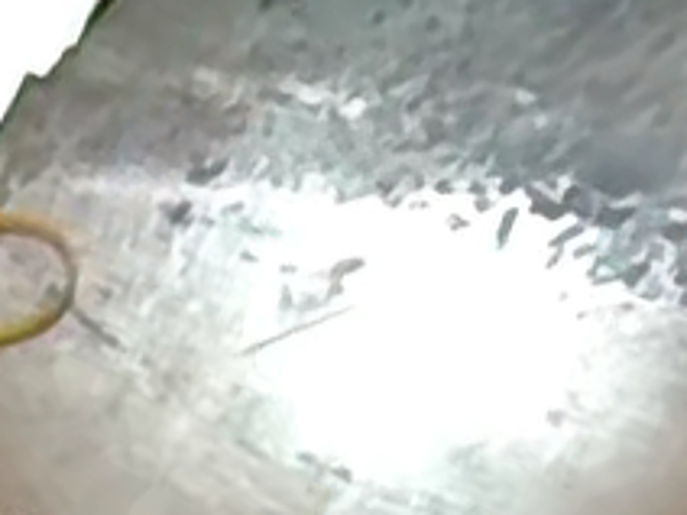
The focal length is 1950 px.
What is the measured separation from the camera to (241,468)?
0.529m

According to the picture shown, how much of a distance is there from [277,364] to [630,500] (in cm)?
10.5

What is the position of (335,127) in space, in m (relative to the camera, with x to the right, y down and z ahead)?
(-0.002, -0.039, 0.584)

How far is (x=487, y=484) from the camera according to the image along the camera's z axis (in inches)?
20.52

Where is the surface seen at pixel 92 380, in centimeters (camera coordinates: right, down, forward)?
(-7.0, 3.4, 54.4)

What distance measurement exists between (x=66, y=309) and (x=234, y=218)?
5.5cm

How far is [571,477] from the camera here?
0.523 metres

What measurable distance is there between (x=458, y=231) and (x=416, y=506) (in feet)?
0.290

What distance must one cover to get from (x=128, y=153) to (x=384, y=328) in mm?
97

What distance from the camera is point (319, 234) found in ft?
1.854

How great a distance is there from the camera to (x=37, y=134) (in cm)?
58.6

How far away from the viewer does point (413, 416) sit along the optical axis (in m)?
0.533

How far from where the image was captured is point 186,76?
594 mm

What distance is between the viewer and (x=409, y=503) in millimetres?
518

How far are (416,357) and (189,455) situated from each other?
2.69 inches

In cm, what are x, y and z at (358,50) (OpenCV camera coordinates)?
(0.5, -6.3, 59.7)

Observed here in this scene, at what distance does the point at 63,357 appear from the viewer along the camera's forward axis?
0.547 meters
